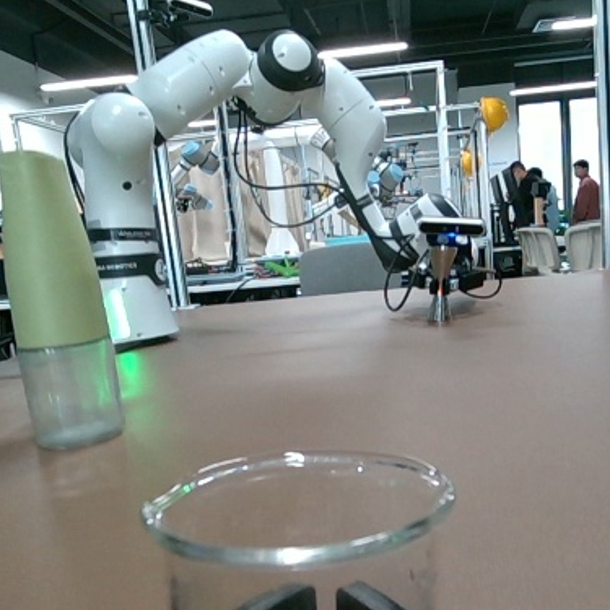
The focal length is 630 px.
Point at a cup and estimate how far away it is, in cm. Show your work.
Location: (313, 581)
Endpoints: (171, 597), (433, 597)
Apparent span = 433 - 171 = 262 px
True span ≈ 4.4 cm
Depth = focal length * true span / apparent span = 630 * 4.4 / 262 = 10.6 cm
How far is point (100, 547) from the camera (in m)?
0.330
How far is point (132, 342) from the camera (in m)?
1.026
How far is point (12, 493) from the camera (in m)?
0.423
